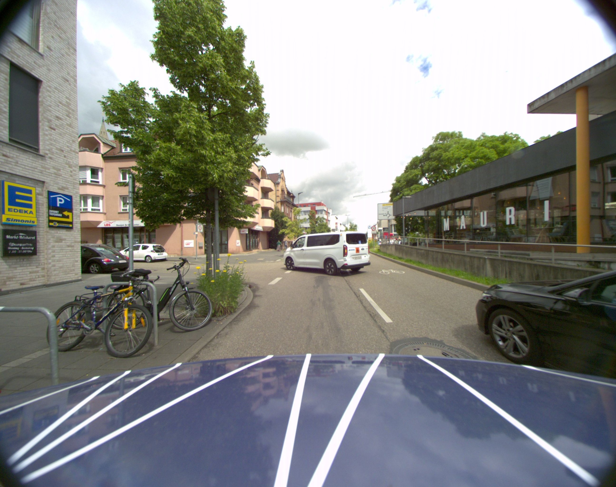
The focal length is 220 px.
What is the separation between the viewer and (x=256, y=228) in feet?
91.5

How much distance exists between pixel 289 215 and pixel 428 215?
25.0m

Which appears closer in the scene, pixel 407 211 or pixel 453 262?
pixel 453 262

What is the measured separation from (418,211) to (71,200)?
20928 millimetres

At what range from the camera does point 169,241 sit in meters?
21.2

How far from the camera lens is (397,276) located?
9544 mm

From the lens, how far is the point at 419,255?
38.9ft

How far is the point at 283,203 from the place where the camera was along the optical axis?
3745 cm

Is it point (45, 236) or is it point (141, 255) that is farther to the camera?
point (141, 255)

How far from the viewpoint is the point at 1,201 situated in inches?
244

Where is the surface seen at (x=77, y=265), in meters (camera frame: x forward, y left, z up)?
(8.33, 8.93, -0.75)

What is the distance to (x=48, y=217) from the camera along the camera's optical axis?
24.2ft

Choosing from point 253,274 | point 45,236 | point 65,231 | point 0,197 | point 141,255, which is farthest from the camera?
point 141,255

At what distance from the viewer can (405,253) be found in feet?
46.2

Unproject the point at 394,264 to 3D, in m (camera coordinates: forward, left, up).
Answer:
(13.37, -5.29, -1.16)

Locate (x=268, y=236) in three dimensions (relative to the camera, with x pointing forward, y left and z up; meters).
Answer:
(34.26, 6.46, 1.40)

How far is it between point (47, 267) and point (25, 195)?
2.37 meters

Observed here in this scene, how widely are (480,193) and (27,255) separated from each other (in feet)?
62.8

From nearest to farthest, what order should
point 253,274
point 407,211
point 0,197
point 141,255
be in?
point 0,197 < point 253,274 < point 141,255 < point 407,211

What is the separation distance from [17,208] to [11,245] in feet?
3.75

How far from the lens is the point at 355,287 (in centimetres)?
782

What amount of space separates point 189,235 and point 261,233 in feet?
37.7

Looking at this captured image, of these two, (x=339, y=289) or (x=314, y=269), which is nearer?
(x=339, y=289)
